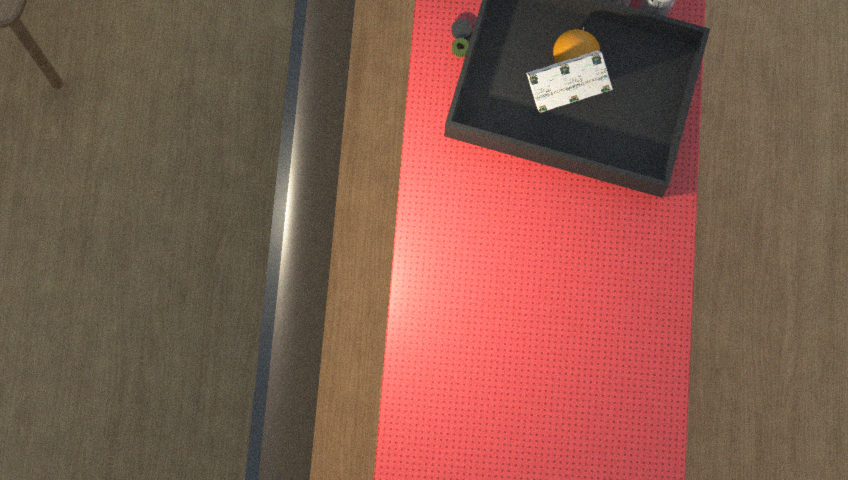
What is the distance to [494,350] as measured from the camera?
2696mm

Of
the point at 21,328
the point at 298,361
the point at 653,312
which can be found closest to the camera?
the point at 653,312

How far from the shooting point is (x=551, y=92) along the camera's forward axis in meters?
2.675

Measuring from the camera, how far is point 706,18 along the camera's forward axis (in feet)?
12.184

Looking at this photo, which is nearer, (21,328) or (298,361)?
(298,361)

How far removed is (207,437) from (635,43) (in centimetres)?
135.2

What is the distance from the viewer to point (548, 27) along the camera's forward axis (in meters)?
2.824

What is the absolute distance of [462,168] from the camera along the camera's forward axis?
9.080 feet

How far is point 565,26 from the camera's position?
111.19 inches

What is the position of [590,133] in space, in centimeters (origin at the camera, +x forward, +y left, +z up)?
(278.0, -29.6, 19.0)

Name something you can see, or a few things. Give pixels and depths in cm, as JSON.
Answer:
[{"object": "cap", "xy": [461, 29], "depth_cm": 281.2}]

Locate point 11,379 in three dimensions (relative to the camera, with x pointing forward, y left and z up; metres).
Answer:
(3.512, 0.927, -0.314)

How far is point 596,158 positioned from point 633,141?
0.074 meters

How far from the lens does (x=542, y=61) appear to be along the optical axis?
2809 millimetres

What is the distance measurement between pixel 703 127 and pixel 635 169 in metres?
0.941

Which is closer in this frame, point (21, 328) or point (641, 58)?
point (641, 58)

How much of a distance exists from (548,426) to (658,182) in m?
0.459

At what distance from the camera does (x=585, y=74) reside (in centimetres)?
266.9
